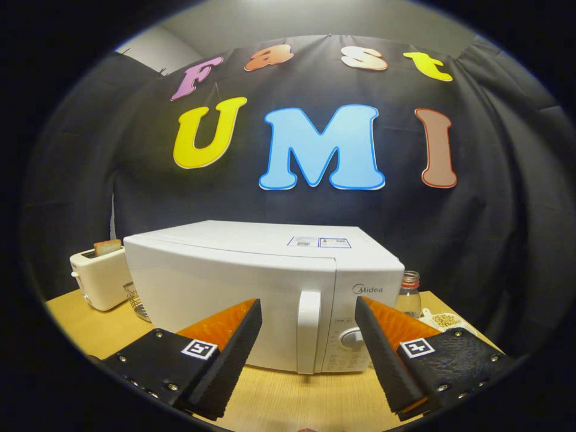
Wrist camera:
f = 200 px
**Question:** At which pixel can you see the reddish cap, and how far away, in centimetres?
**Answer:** 411,283, 19 cm

